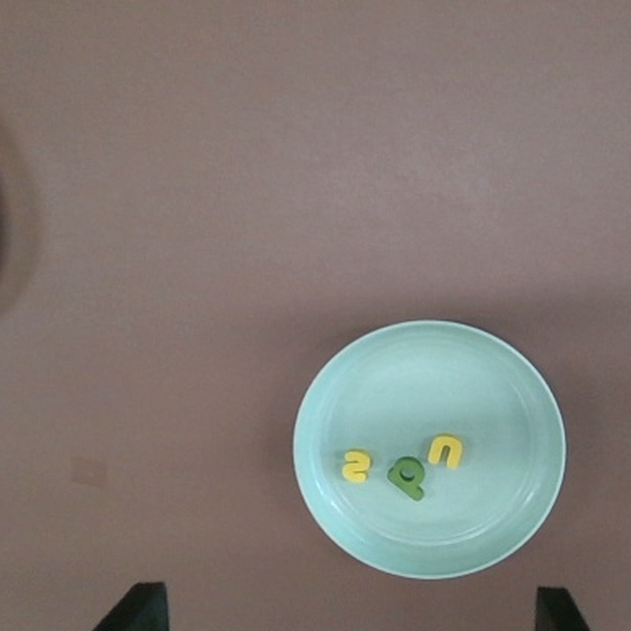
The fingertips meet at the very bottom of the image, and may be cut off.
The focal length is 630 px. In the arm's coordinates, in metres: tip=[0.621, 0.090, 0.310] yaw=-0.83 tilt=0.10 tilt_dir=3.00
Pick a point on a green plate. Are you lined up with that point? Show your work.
Green plate: pixel (415, 381)
Where the gripper would land: (414, 379)
Offset right in the image ~ 0.001 m
Offset up in the image ~ -0.001 m
Image right, in the arm's axes = (cos(yaw), sin(yaw)) = (cos(-0.83), sin(-0.83)) = (0.675, -0.738)
Image up, in the arm's axes = (-sin(yaw), cos(yaw)) = (0.738, 0.675)
Move = offset right * image right + offset up * image up = 0.001 * (0.675, -0.738) + (-0.001) * (0.738, 0.675) = (0.000, -0.001) m
Goal = tip + move = (0.621, 0.090) + (0.000, -0.001) = (0.621, 0.089) m
Distance to move = sqrt(0.000**2 + (-0.001)**2) = 0.001 m
Lined up (within 0.02 m)? 0.001 < 0.02, so yes
